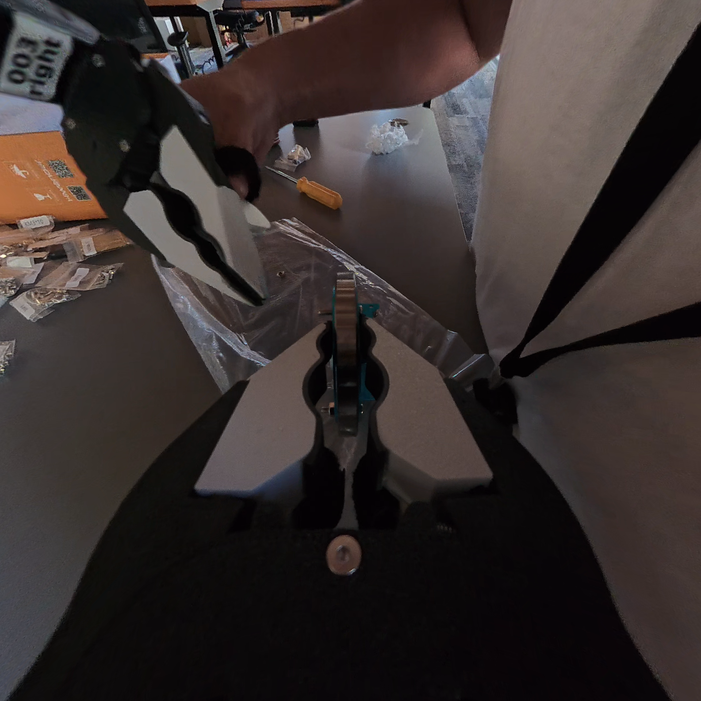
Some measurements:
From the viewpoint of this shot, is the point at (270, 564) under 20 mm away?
nope
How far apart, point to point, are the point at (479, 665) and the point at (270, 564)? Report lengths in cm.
About 3.2 cm.
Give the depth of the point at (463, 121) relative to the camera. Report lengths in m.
About 2.505 m from the camera.
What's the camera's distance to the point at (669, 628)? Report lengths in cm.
It's roughly 11.4 cm from the lens.
